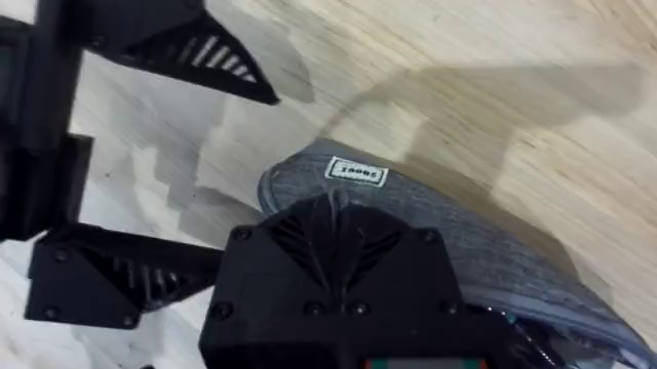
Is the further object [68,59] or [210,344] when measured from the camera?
[68,59]

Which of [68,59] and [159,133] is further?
[159,133]

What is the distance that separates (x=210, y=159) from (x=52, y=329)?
0.837ft

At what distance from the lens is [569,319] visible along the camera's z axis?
18.1cm

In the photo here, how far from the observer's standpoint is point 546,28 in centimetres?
23.5

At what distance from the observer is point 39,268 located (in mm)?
182

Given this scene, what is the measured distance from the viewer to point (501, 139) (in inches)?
9.83

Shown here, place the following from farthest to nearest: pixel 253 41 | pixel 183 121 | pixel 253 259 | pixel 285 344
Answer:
1. pixel 183 121
2. pixel 253 41
3. pixel 253 259
4. pixel 285 344

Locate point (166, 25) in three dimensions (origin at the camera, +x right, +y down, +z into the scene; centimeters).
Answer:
(-7.9, -7.3, 17.8)

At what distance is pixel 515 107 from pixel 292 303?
197 mm

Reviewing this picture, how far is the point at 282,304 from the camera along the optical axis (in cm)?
13.1

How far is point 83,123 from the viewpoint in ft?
1.092

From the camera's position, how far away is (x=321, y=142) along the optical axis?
0.893 ft

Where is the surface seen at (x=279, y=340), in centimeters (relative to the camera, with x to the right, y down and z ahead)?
(-1.6, 4.8, 11.2)

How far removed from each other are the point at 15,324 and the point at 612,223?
21.22 inches

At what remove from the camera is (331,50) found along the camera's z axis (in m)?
0.270

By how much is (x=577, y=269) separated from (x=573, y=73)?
12.7cm

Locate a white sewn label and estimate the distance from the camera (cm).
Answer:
(355,171), 21.4 cm
